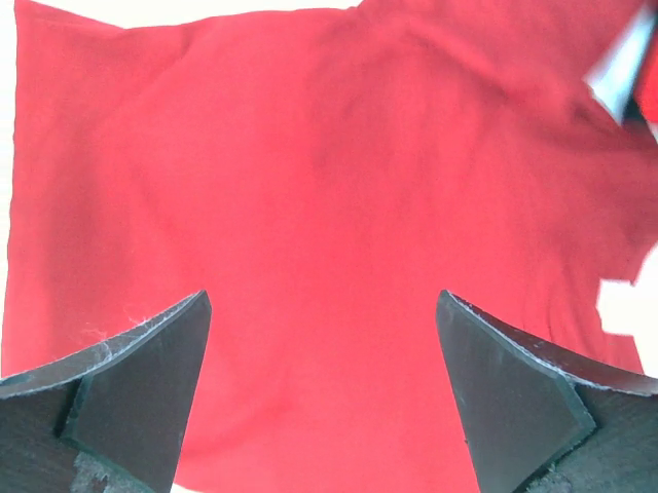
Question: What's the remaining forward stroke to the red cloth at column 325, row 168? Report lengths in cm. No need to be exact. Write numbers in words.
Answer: Twenty-one centimetres.

